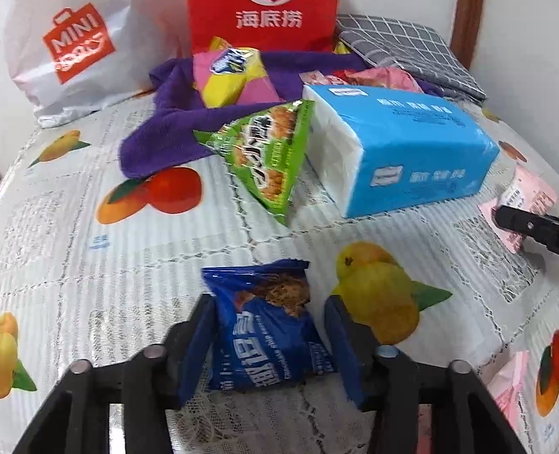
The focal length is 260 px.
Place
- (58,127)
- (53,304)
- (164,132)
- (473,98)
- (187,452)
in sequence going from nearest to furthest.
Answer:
(187,452), (53,304), (164,132), (58,127), (473,98)

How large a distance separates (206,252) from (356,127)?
11.0cm

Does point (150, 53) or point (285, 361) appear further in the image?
point (150, 53)

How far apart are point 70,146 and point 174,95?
0.455 ft

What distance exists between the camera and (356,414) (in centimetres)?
9.0

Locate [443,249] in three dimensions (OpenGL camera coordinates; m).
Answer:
(0.112, -0.015, -0.154)

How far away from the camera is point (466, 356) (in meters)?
0.104

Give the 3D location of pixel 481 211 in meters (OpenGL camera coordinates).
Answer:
(0.179, 0.015, -0.183)

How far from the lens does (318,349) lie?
0.099 meters

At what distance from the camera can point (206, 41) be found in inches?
11.71

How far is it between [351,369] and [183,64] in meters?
0.372

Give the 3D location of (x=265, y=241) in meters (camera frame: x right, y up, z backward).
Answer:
(-0.008, -0.008, -0.152)

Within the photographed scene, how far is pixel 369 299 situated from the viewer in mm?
129

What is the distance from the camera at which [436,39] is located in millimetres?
427

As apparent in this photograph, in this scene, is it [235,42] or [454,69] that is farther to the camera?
[454,69]

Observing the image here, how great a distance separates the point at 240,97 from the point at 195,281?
15.6cm

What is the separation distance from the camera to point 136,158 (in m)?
0.175

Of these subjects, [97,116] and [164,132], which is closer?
[164,132]

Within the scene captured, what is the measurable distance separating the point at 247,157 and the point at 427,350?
0.150 metres

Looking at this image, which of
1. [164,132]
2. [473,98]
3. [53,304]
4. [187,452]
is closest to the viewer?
[187,452]

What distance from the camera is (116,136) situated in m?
0.226

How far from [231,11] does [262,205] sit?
0.309 m

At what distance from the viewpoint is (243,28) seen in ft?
0.972
